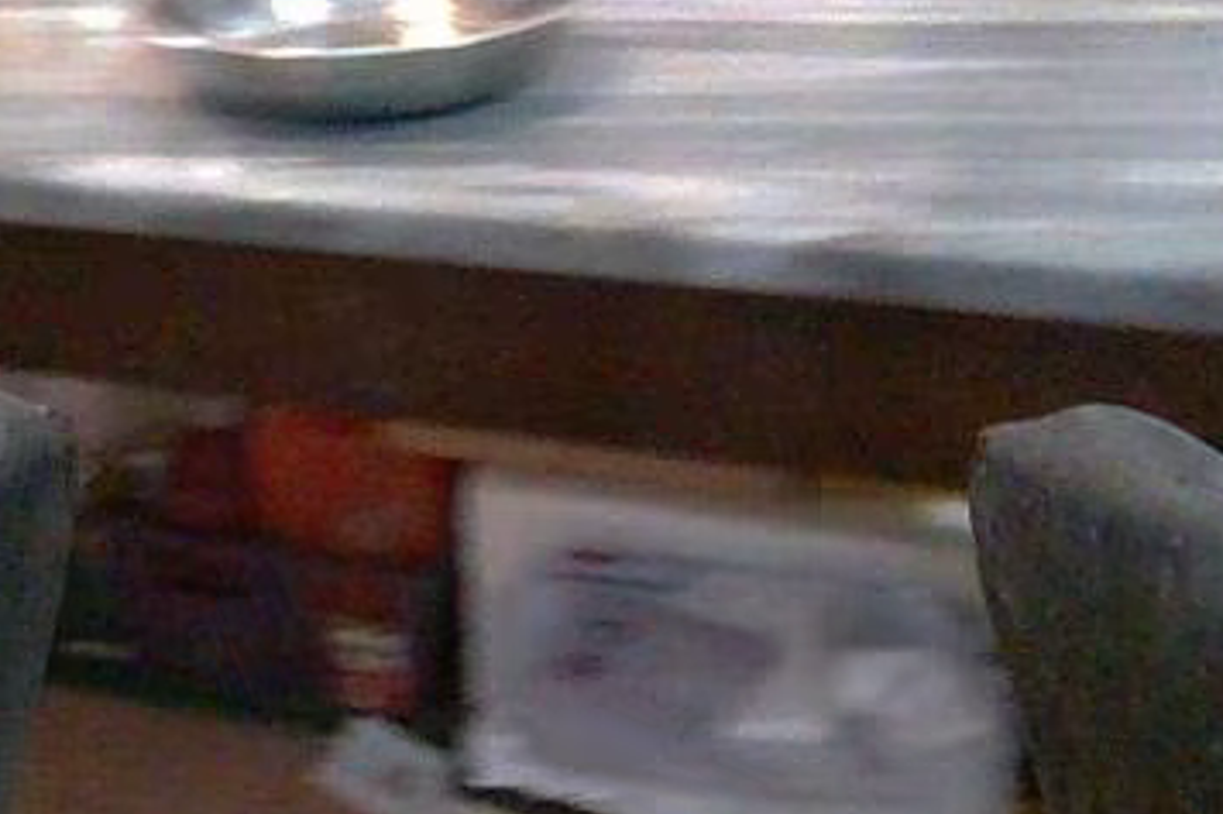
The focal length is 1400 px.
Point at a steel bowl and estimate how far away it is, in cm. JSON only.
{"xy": [352, 15], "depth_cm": 51.5}
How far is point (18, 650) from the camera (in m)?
0.089
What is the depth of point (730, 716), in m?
0.823
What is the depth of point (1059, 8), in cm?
52.7
